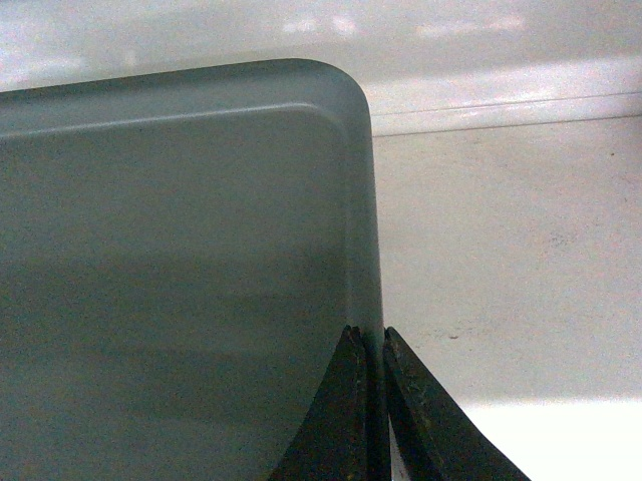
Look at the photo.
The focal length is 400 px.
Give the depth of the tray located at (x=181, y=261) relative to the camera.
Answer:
12.8 cm
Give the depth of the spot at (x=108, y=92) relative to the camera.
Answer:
16.7 cm
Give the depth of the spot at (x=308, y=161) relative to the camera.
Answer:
14.4 cm
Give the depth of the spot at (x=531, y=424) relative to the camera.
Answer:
18.2 cm
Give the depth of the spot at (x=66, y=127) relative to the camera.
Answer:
17.3 cm
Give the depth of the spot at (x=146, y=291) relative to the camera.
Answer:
12.4 cm
